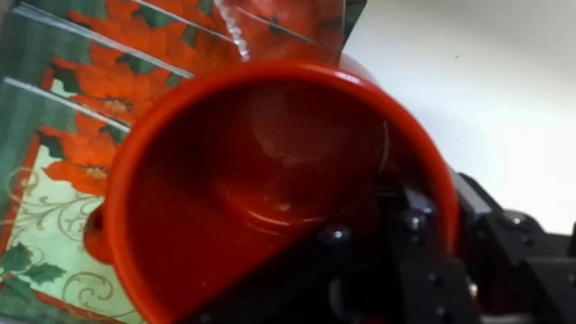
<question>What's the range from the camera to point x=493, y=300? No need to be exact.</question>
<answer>Approx. 5 inches</answer>
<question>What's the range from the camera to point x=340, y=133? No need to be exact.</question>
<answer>Approx. 8 inches</answer>
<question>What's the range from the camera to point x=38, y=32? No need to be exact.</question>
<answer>Approx. 9 inches</answer>
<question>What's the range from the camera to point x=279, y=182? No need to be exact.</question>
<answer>Approx. 8 inches</answer>
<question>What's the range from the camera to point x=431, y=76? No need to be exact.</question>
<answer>Approx. 10 inches</answer>
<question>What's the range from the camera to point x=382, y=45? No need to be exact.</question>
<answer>Approx. 9 inches</answer>
